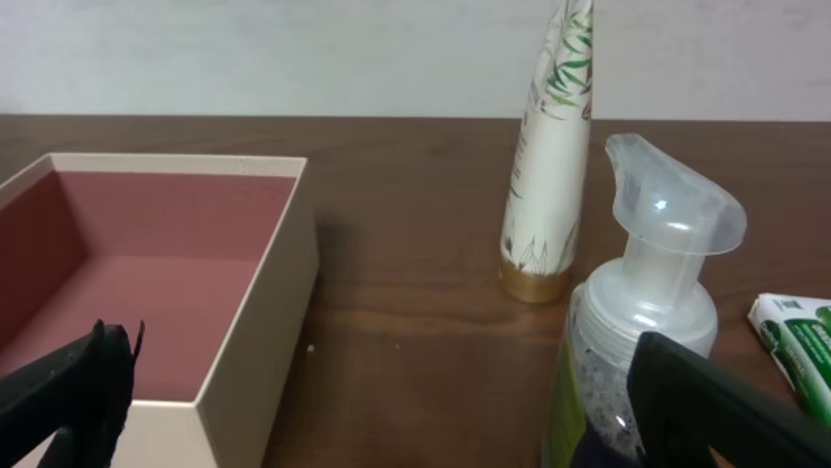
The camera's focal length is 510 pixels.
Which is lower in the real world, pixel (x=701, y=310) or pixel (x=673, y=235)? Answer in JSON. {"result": "pixel (x=701, y=310)"}
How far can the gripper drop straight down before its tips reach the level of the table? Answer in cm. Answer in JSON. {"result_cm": 16.9}
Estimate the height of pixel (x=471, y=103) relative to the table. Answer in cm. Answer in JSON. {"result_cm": 2.0}
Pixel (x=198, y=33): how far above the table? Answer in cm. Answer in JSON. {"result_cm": 10.3}
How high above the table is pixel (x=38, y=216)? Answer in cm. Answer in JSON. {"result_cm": 6.0}
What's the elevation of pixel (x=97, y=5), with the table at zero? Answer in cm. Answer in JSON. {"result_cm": 13.5}
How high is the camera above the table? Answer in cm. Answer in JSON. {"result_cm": 24.7}
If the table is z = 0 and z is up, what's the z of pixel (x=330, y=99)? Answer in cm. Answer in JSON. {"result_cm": 2.3}
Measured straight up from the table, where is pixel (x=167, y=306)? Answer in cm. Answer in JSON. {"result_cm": 0.0}
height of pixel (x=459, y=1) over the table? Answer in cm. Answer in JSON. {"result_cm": 13.5}
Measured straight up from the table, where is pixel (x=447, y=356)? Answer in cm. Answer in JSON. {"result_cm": 0.0}
